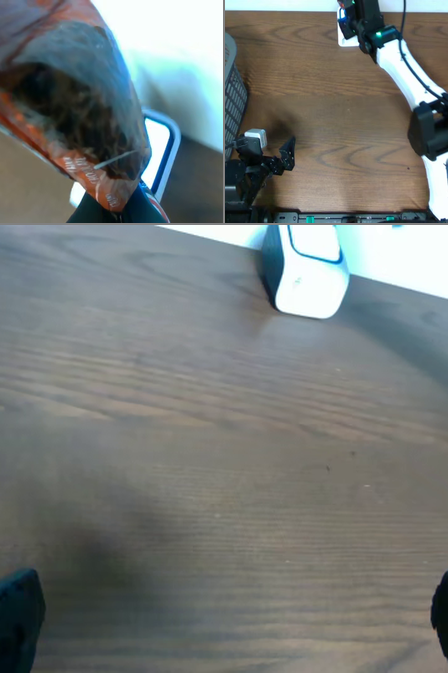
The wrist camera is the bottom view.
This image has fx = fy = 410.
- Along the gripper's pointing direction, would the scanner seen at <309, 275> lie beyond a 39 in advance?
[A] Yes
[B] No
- B
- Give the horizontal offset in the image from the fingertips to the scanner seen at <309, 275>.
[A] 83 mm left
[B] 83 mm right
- B
